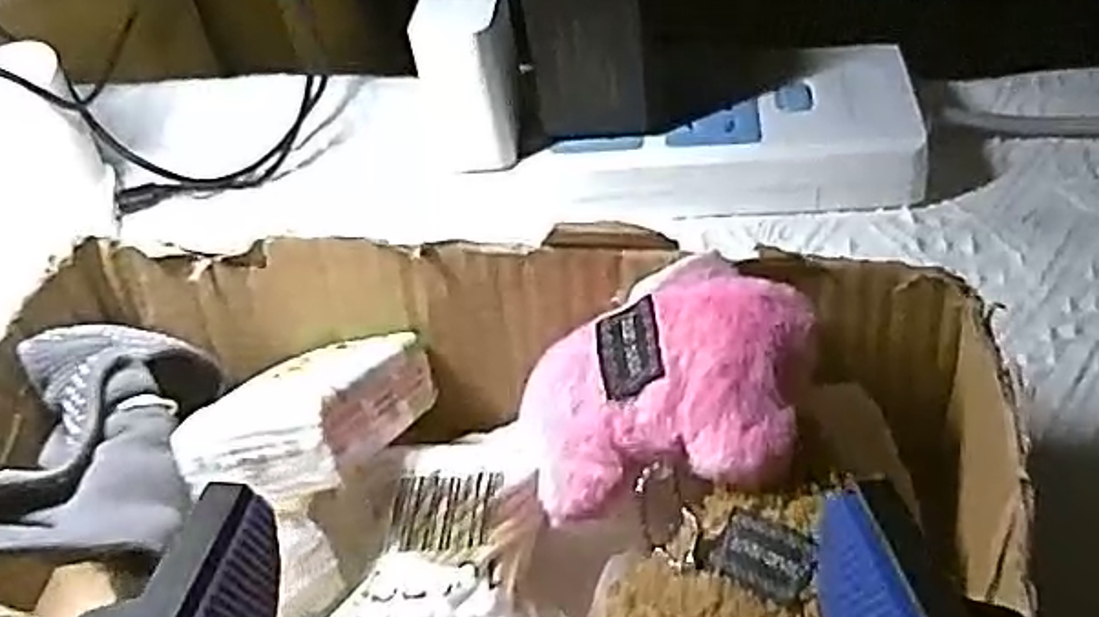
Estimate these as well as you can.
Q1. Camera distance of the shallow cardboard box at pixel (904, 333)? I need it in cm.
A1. I'd estimate 28.1cm.

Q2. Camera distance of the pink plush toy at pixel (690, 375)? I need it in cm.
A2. I'd estimate 25.0cm.

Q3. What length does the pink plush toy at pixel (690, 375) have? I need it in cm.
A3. 7.3cm.

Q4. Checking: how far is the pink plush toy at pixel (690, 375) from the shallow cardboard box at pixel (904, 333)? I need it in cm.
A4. approx 6.8cm

